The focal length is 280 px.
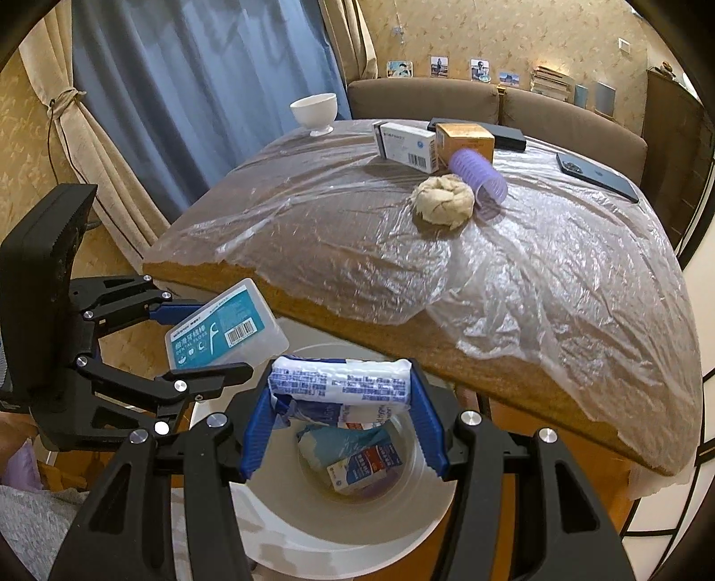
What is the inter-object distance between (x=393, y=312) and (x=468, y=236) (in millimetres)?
96

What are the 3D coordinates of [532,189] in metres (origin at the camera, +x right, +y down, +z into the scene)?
(0.204, -0.124, 0.233)

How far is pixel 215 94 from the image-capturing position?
0.722m

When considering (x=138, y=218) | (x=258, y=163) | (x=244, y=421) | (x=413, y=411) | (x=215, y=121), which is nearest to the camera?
(x=244, y=421)

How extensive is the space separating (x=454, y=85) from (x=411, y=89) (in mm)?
248

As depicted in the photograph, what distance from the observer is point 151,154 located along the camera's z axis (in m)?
0.614

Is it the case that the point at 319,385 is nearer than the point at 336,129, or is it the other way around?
the point at 319,385

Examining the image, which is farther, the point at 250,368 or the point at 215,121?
the point at 215,121

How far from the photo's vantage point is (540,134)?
0.960m

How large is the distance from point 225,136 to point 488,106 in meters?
1.292

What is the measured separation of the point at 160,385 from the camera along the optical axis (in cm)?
10.8

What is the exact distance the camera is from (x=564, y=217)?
7.90 inches

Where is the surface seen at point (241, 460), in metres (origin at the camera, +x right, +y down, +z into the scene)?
(-0.029, 0.044, 0.064)

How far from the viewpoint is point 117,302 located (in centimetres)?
13.0

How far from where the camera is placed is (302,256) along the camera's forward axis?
23.2 cm

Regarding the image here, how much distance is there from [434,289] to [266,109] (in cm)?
120.2

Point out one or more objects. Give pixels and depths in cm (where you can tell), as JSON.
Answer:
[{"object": "white bowl", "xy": [314, 112], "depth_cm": 37.7}, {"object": "tissue pack", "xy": [340, 387], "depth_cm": 10.4}, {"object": "white bin", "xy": [340, 532]}]

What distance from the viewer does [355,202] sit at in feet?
0.874
